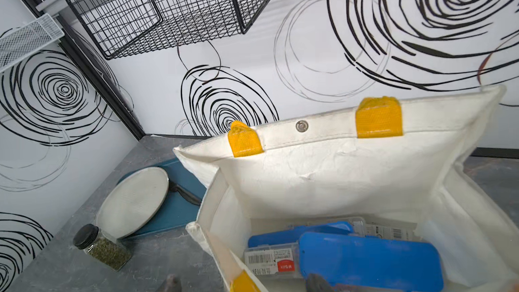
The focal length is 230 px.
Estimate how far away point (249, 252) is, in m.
0.34
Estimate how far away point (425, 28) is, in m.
0.33
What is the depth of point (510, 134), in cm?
36.7
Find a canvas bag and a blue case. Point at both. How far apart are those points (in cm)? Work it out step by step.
Canvas bag: at (372, 161), depth ≈ 24.2 cm
Blue case: at (352, 260), depth ≈ 25.9 cm
Difference in the image plane ≈ 10.8 cm
Depth difference = 25.9 − 24.2 = 1.7 cm
Distance = √(difference in the image plane² + depth difference²) = √(10.8² + 1.7²) = 10.9 cm
